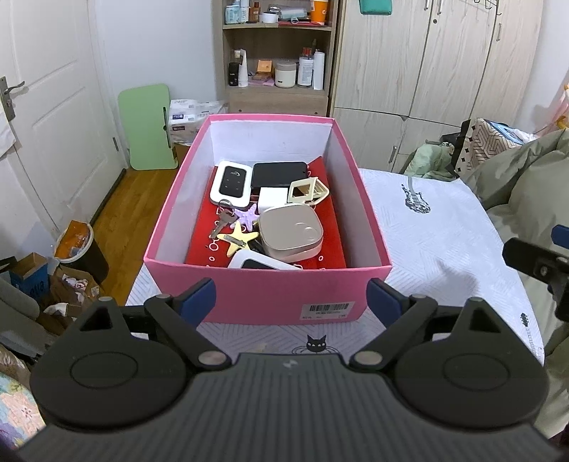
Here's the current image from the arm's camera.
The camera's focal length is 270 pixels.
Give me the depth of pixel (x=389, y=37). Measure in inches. approximately 33.2 in
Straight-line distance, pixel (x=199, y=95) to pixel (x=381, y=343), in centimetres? approximately 158.9 cm
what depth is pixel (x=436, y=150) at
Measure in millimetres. approximately 1122 mm
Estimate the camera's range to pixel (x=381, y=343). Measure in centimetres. approximately 6.5 cm
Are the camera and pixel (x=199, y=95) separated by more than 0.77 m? yep
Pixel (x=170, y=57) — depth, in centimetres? approximately 116.1 cm
